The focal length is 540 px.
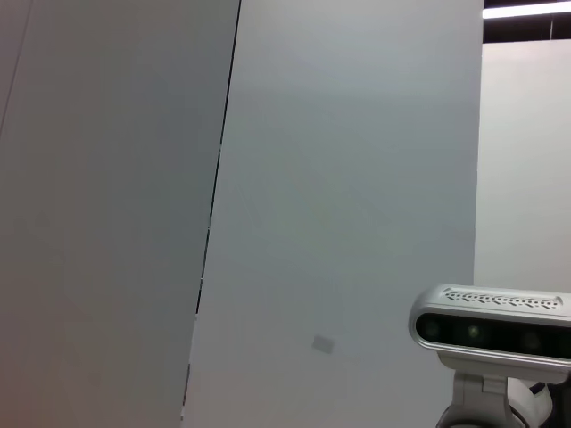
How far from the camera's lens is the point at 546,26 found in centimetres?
302.2

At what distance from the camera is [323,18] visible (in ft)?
2.968

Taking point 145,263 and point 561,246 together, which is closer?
point 145,263

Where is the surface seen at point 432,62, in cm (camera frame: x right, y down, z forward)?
(23.5, -23.7, 84.1)

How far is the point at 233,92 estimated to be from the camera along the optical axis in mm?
907

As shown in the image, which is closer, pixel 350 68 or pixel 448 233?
pixel 448 233

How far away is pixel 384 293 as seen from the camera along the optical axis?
0.776 metres

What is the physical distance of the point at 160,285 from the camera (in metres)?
0.736

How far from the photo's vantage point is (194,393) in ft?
2.637

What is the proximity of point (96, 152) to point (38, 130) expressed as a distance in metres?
0.083

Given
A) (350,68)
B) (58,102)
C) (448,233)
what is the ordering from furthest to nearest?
(350,68)
(448,233)
(58,102)

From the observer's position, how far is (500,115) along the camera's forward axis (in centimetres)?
241.8

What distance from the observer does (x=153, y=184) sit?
0.712 metres

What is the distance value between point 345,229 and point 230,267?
0.185 metres

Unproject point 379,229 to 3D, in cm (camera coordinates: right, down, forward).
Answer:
(14.7, 1.9, 79.8)

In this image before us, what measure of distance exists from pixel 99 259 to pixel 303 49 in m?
0.493

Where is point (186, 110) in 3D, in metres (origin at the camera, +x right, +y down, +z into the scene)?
(-0.134, -0.154, 0.784)

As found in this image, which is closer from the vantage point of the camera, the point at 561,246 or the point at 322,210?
the point at 322,210

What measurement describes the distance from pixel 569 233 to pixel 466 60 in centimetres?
179.5

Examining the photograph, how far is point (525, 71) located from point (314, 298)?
2.074 meters

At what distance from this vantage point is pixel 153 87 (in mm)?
705

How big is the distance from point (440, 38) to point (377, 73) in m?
0.107

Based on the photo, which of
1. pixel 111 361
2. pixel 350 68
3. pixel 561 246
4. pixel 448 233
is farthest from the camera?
pixel 561 246
